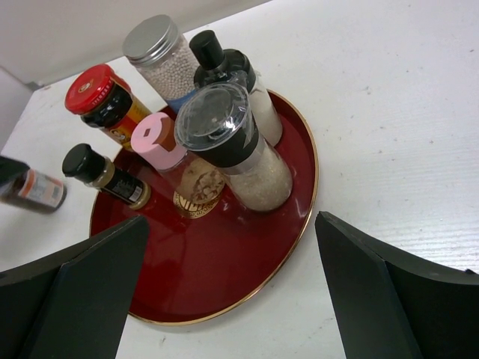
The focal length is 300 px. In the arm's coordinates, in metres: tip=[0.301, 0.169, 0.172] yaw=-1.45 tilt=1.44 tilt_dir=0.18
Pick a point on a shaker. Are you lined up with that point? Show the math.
Shaker: pixel (224, 127)
Spot straight below the gripper: (306, 283)
Offset right in the picture ≈ -0.013 m
Offset up in the picture ≈ 0.078 m
Picture right, in the arm's axes = (cos(yaw), sin(yaw)) = (cos(-1.45), sin(-1.45)) = (0.121, -0.993)
Picture up, in the arm's axes = (-sin(yaw), cos(yaw)) = (0.993, 0.121)
Move = offset right × picture right + offset up × picture up = -0.013 × (0.121, -0.993) + 0.078 × (0.993, 0.121) = (0.076, 0.022) m
New position = tip + move = (0.301, 0.169) + (0.076, 0.022) = (0.377, 0.191) m
Distance to move = √(0.076² + 0.022²) = 0.079 m
Lined up (within 0.02 m)? 0.079 ≥ 0.02, so no
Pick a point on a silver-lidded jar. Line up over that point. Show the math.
Silver-lidded jar: pixel (153, 39)
Spot straight below the gripper: (306, 283)
Offset right in the picture ≈ -0.077 m
Offset up in the picture ≈ 0.194 m
Picture right, in the arm's axes = (cos(yaw), sin(yaw)) = (cos(-1.45), sin(-1.45)) = (0.121, -0.993)
Picture up, in the arm's axes = (-sin(yaw), cos(yaw)) = (0.993, 0.121)
Move = offset right × picture right + offset up × picture up = -0.077 × (0.121, -0.993) + 0.194 × (0.993, 0.121) = (0.183, 0.100) m
New position = tip + move = (0.301, 0.169) + (0.183, 0.100) = (0.484, 0.269) m
Distance to move = √(0.183² + 0.100²) = 0.209 m
Lined up before moving (within 0.02 m)? 0.209 ≥ 0.02, so no
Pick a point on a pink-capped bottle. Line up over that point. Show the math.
Pink-capped bottle: pixel (159, 138)
Spot straight below the gripper: (306, 283)
Offset right in the picture ≈ -0.093 m
Offset up in the picture ≈ 0.114 m
Picture right, in the arm's axes = (cos(yaw), sin(yaw)) = (cos(-1.45), sin(-1.45)) = (0.121, -0.993)
Picture up, in the arm's axes = (-sin(yaw), cos(yaw)) = (0.993, 0.121)
Move = offset right × picture right + offset up × picture up = -0.093 × (0.121, -0.993) + 0.114 × (0.993, 0.121) = (0.102, 0.106) m
New position = tip + move = (0.301, 0.169) + (0.102, 0.106) = (0.403, 0.275) m
Distance to move = √(0.102² + 0.106²) = 0.147 m
Lined up before moving (within 0.02 m)? 0.147 ≥ 0.02, so no
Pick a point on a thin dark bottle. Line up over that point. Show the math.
Thin dark bottle: pixel (97, 173)
Spot straight below the gripper: (306, 283)
Offset right in the picture ≈ -0.195 m
Offset up in the picture ≈ 0.117 m
Picture right, in the arm's axes = (cos(yaw), sin(yaw)) = (cos(-1.45), sin(-1.45)) = (0.121, -0.993)
Picture up, in the arm's axes = (-sin(yaw), cos(yaw)) = (0.993, 0.121)
Move = offset right × picture right + offset up × picture up = -0.195 × (0.121, -0.993) + 0.117 × (0.993, 0.121) = (0.093, 0.208) m
New position = tip + move = (0.301, 0.169) + (0.093, 0.208) = (0.394, 0.377) m
Distance to move = √(0.093² + 0.208²) = 0.228 m
Lined up before moving (within 0.02 m)? 0.228 ≥ 0.02, so no
